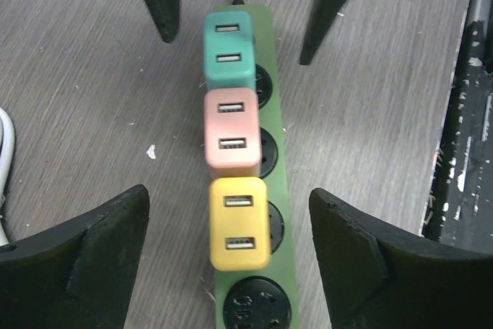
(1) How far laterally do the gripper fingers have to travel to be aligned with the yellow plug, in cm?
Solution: 0.6 centimetres right
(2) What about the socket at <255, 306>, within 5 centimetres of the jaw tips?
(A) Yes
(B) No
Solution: (B)
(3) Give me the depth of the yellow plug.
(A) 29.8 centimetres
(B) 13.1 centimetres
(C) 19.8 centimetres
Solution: (B)
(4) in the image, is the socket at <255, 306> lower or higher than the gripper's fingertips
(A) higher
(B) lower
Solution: (B)
